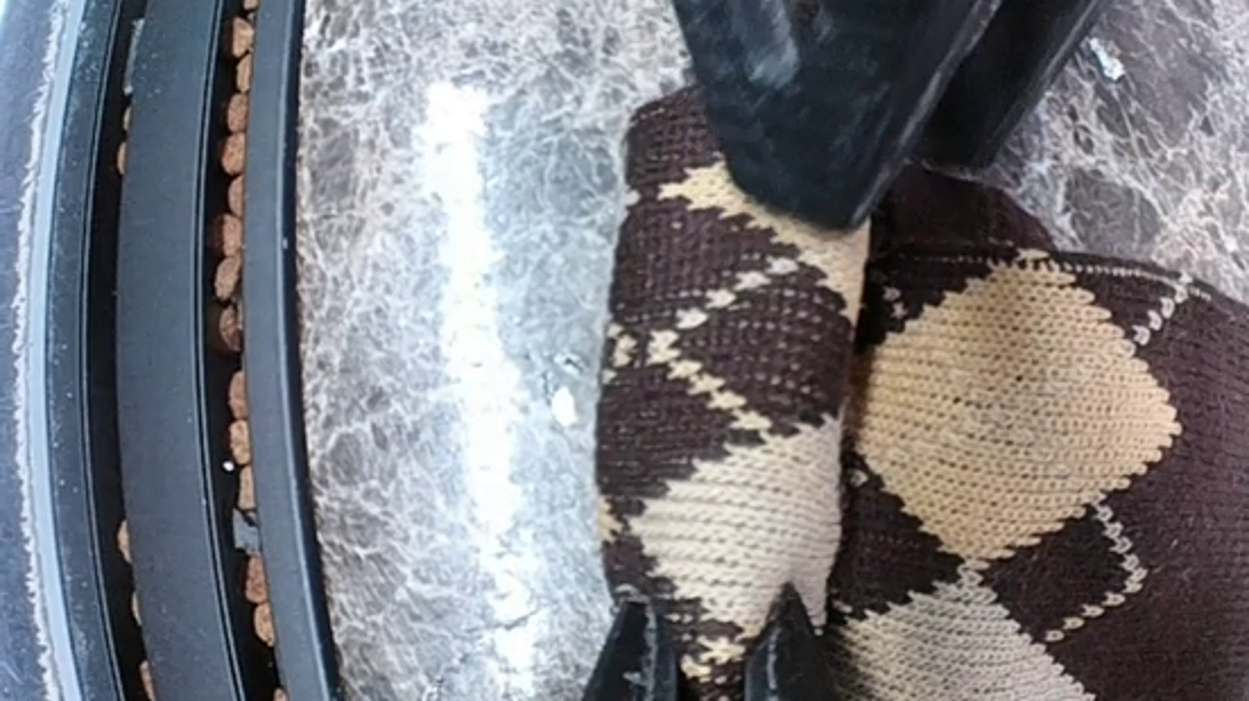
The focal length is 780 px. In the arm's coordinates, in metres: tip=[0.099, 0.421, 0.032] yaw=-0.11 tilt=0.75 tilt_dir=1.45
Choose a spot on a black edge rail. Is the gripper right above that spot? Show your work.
Black edge rail: pixel (207, 383)
Where the gripper would land: (711, 635)
Gap right in the image: about -0.085 m
Gap up in the image: about 0.031 m
Image right, in the arm's axes = (cos(yaw), sin(yaw)) = (cos(-0.11), sin(-0.11)) = (0.994, -0.110)
Image up, in the arm's axes = (-sin(yaw), cos(yaw)) = (0.110, 0.994)
Move = gap right * image right + gap up * image up = -0.085 * (0.994, -0.110) + 0.031 * (0.110, 0.994) = (-0.081, 0.040) m
Target = tip + move = (0.099, 0.421) + (-0.081, 0.040) = (0.018, 0.461) m
Distance to move = sqrt((-0.081)^2 + 0.040^2) = 0.090 m
Lined up (within 0.02 m)? 0.090 >= 0.02, so no
